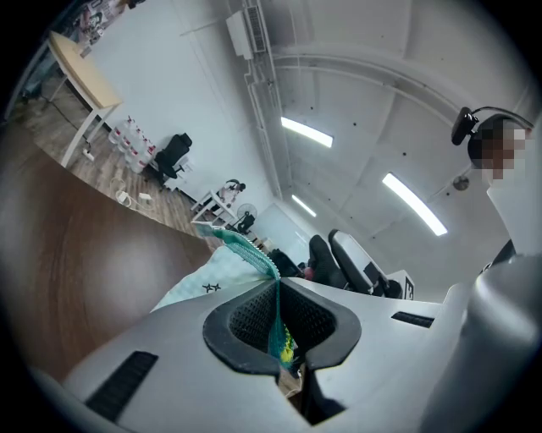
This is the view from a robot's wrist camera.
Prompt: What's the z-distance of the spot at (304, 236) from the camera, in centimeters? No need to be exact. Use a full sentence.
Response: The spot at (304, 236) has a depth from the camera of 557 cm.

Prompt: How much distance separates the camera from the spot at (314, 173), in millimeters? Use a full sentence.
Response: Looking through the camera, the spot at (314, 173) is about 4352 mm away.

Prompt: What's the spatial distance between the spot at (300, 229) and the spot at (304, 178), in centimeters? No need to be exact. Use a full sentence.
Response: The actual distance between the spot at (300, 229) and the spot at (304, 178) is close to 224 cm.

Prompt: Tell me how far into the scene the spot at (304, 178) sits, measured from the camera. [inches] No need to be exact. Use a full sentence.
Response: The camera is separated from the spot at (304, 178) by 200 in.

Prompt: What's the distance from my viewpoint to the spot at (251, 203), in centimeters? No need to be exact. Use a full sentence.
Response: The spot at (251, 203) sits 568 cm from the camera.

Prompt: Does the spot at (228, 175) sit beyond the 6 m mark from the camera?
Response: nope

